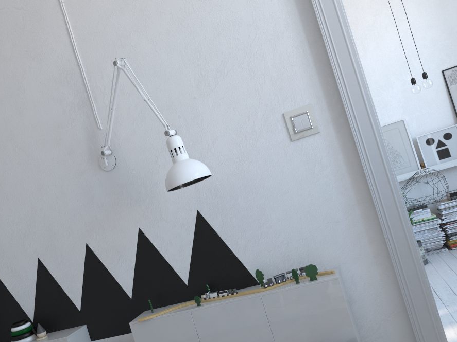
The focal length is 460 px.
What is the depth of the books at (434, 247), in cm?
425.0
